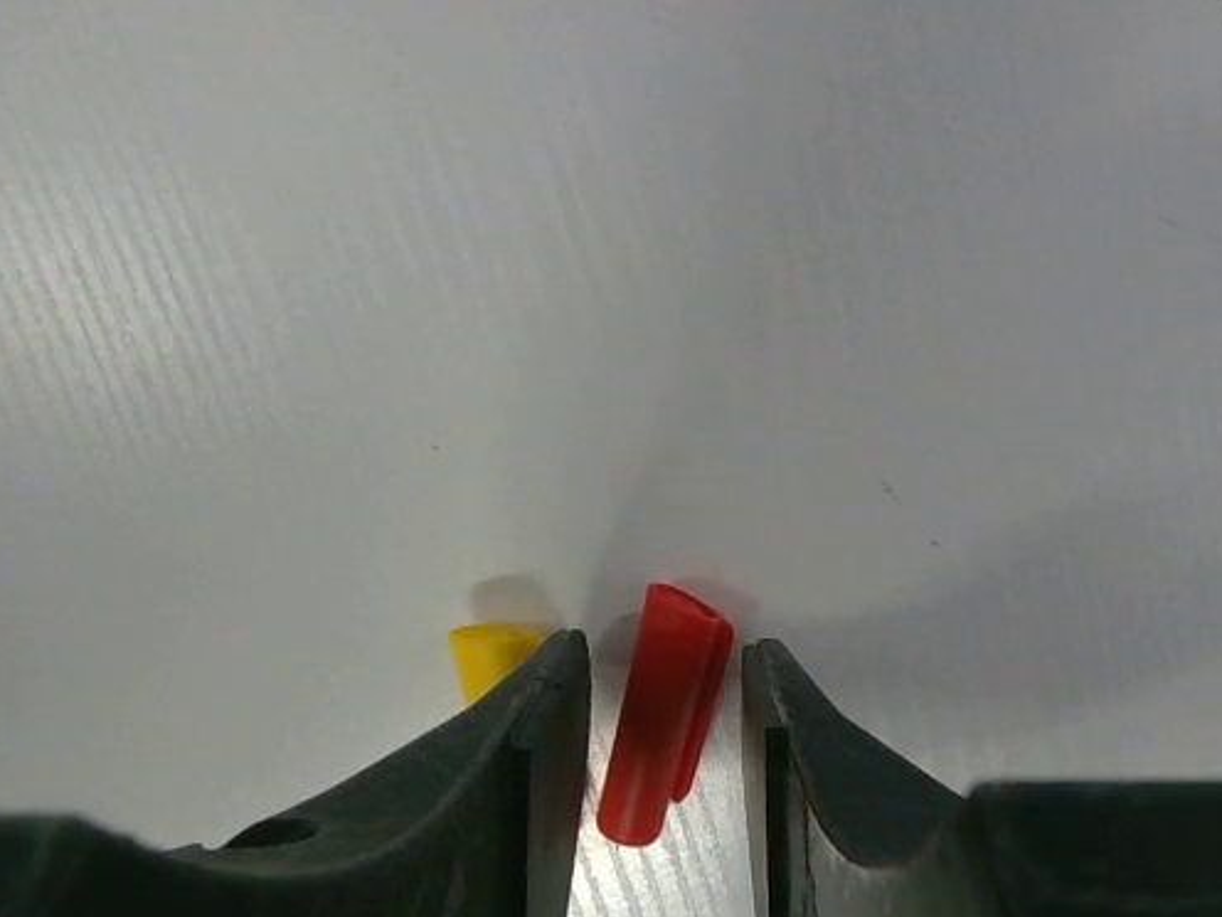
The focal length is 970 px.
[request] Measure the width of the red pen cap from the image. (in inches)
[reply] I'd say 0.6 in.
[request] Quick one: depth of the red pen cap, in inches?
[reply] About 5.9 in from the camera.
